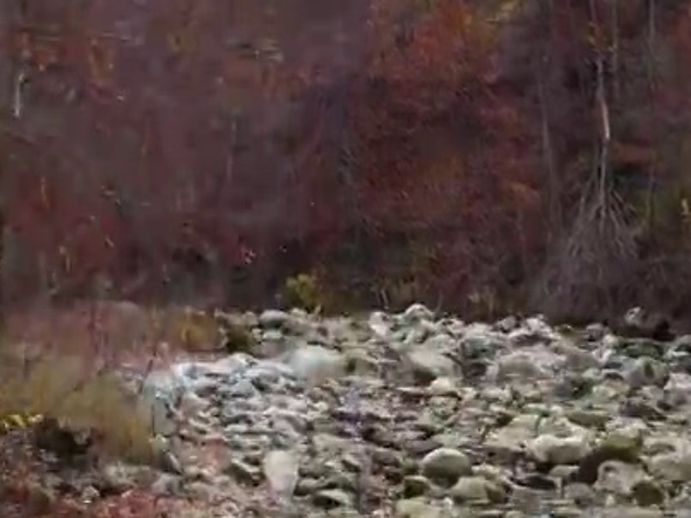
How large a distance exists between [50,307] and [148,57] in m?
2.92

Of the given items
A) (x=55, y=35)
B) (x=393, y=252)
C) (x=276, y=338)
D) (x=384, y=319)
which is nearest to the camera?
(x=55, y=35)

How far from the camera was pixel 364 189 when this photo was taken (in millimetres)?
38141

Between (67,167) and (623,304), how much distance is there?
22.5 m

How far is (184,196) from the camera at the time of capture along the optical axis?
44.6 feet

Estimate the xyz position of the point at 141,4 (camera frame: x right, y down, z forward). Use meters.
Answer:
(-1.29, -1.61, 11.78)

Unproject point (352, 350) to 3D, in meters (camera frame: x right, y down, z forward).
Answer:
(0.10, 1.23, 24.44)

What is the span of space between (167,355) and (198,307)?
4363 mm

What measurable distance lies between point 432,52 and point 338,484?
25.0 m

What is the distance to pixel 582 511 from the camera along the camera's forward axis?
47.0 ft

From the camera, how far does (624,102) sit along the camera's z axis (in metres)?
34.7

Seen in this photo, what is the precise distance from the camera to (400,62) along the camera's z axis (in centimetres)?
3922

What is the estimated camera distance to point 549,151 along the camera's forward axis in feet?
114

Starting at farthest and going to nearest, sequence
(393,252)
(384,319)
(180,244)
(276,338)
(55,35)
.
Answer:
(393,252) → (384,319) → (276,338) → (180,244) → (55,35)

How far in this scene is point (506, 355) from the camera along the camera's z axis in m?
24.3

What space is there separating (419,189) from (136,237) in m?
27.3

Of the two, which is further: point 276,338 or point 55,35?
point 276,338

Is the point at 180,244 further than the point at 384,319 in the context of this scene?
No

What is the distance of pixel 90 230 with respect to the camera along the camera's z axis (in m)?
9.70

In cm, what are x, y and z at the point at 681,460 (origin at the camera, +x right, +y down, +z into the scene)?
(305, 183, 1636)

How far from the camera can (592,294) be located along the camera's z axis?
1242 inches

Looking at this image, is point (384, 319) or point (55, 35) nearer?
point (55, 35)

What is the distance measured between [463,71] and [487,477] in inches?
941
